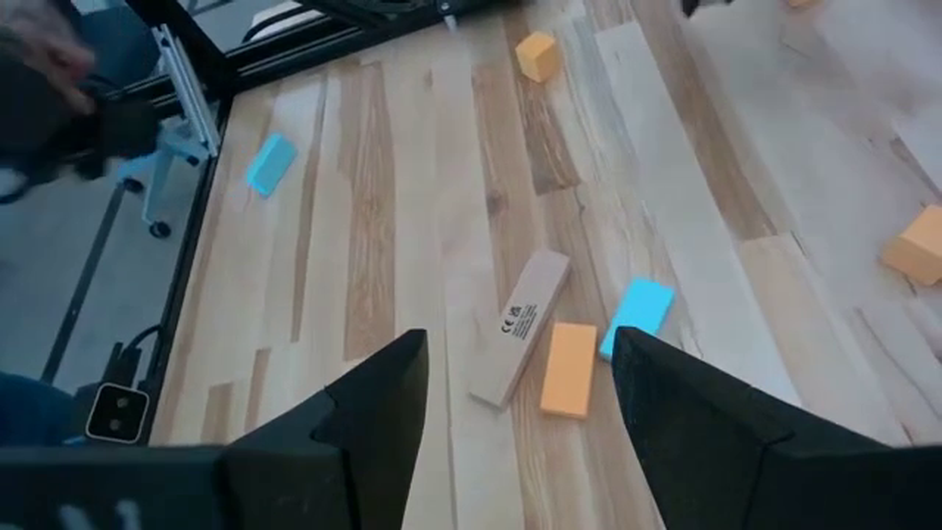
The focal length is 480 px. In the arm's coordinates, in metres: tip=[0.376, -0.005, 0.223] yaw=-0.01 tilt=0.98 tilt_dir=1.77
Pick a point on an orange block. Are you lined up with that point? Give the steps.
Orange block: at (537, 50)
Spot straight below the gripper: (603, 498)
Gap right in the image ≈ -0.004 m
Gap up in the image ≈ 0.384 m
Image right, in the arm's axes = (cos(yaw), sin(yaw)) = (cos(-0.01), sin(-0.01)) = (1.000, -0.010)
Image up, in the arm's axes = (-sin(yaw), cos(yaw)) = (0.010, 1.000)
Move = gap right * image right + gap up * image up = -0.004 * (1.000, -0.010) + 0.384 * (0.010, 1.000) = (0.000, 0.384) m
Goal = tip + move = (0.376, -0.005) + (0.000, 0.384) = (0.376, 0.379) m
Length of the move = sqrt(0.000^2 + 0.384^2) = 0.384 m
Lined up (within 0.02 m)? 0.384 >= 0.02, so no
